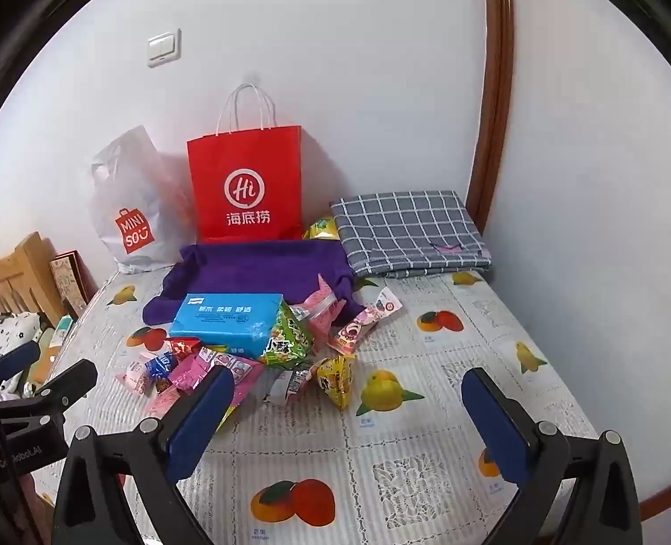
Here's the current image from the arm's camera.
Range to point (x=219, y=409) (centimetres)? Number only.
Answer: 8.8
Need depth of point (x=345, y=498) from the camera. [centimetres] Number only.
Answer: 19.7
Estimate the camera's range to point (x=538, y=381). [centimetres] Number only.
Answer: 29.4
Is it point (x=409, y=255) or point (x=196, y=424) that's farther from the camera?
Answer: point (x=409, y=255)
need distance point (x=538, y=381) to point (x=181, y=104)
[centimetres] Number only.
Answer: 86.8
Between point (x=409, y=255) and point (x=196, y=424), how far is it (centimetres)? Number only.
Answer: 50.8
